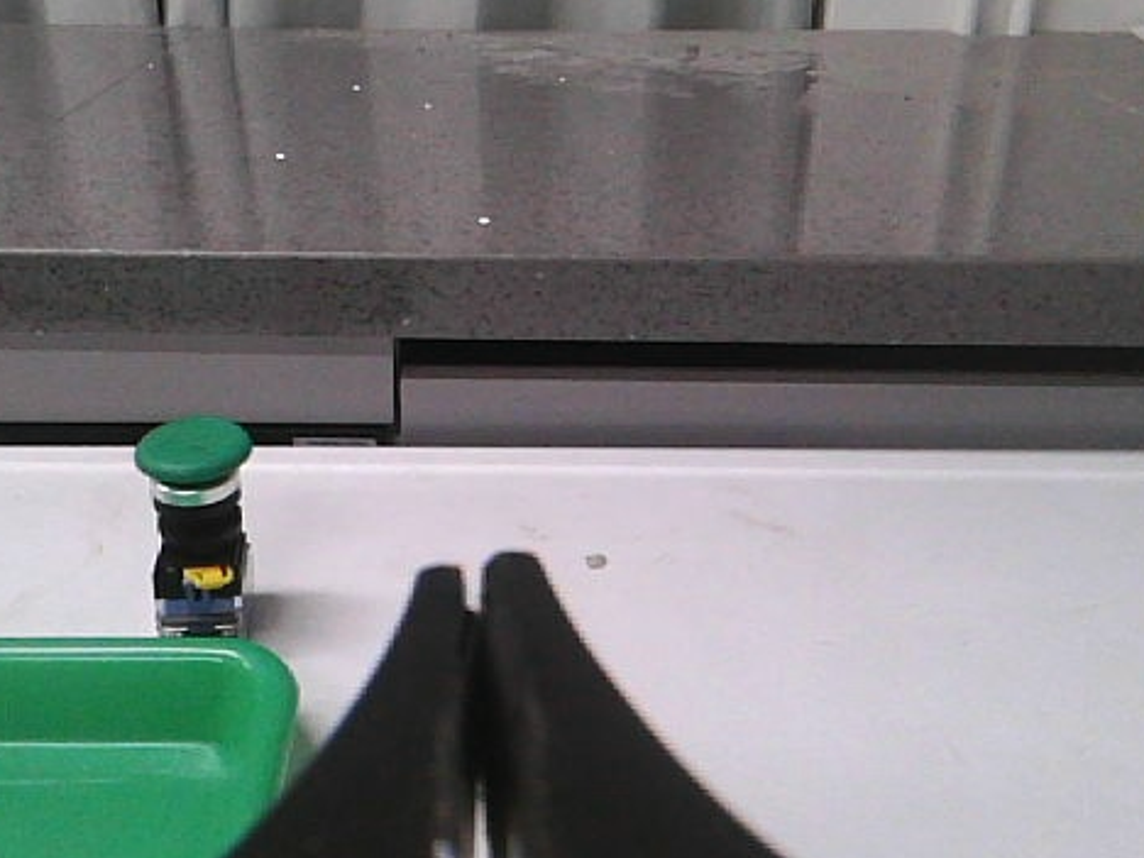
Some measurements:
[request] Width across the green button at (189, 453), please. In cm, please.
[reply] 3.7 cm
